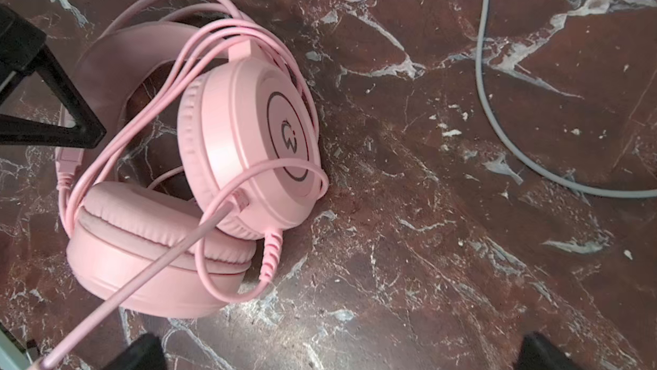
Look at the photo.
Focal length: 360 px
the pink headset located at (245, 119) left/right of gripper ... Left
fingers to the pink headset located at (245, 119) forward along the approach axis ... 10.2 centimeters
